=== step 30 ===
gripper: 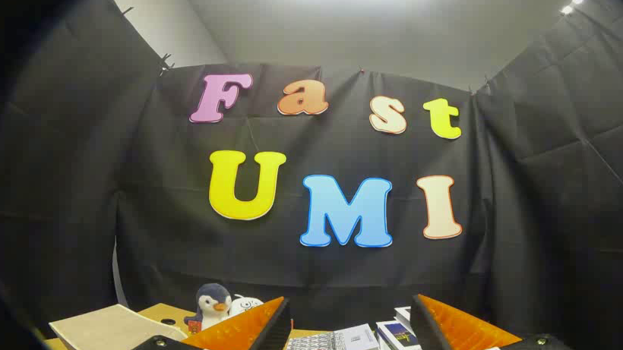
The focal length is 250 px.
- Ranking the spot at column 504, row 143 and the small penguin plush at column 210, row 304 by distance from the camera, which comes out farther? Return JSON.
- {"result": "spot at column 504, row 143"}
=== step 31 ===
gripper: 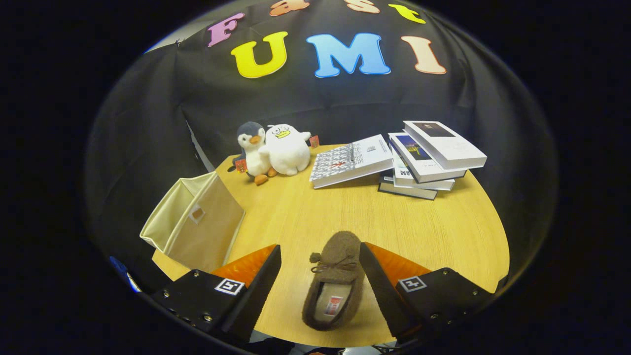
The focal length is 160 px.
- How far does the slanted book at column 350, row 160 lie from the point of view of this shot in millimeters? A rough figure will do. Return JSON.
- {"result_mm": 450}
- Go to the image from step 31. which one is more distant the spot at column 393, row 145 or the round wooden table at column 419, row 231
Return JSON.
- {"result": "spot at column 393, row 145"}
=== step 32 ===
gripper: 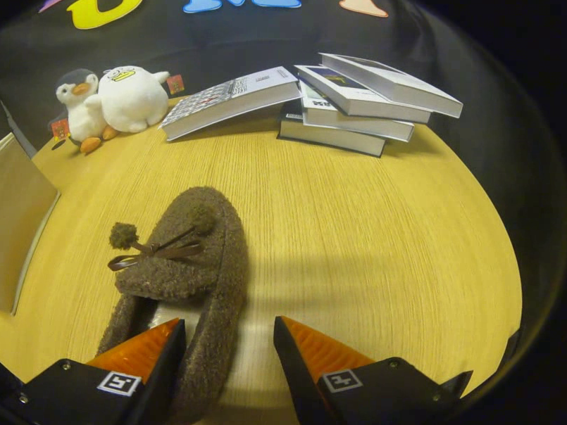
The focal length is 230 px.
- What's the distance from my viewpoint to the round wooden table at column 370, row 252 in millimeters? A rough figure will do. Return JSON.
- {"result_mm": 215}
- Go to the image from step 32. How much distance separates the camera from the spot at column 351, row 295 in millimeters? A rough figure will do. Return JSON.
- {"result_mm": 187}
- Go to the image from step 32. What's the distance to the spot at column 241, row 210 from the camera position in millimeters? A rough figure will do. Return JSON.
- {"result_mm": 249}
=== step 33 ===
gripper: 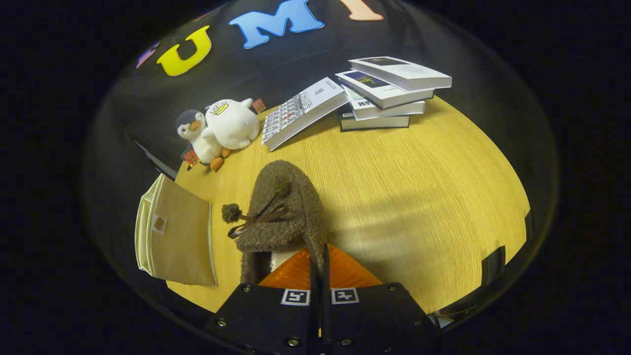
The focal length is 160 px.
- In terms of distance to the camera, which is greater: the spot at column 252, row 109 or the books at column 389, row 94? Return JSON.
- {"result": "spot at column 252, row 109"}
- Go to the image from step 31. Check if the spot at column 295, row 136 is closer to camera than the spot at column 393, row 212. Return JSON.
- {"result": false}
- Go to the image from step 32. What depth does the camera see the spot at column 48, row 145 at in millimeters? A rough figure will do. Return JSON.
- {"result_mm": 485}
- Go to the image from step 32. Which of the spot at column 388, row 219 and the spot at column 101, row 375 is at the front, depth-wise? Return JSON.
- {"result": "spot at column 101, row 375"}
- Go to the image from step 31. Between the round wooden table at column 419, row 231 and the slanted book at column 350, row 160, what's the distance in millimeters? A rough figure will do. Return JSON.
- {"result_mm": 282}
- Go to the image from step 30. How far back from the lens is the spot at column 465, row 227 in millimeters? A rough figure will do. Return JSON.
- {"result_mm": 876}
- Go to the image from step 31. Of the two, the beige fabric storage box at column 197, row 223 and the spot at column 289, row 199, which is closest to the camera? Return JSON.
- {"result": "beige fabric storage box at column 197, row 223"}
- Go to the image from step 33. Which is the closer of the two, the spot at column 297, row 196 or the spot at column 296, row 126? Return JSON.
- {"result": "spot at column 297, row 196"}
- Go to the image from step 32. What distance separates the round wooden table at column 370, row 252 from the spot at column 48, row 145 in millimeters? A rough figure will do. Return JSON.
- {"result_mm": 1033}
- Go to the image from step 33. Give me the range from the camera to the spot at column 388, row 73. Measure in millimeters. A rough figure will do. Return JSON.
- {"result_mm": 242}
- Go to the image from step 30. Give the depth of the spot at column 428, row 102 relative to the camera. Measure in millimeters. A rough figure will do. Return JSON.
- {"result_mm": 1099}
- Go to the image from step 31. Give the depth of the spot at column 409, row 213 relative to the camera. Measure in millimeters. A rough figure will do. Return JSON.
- {"result_mm": 335}
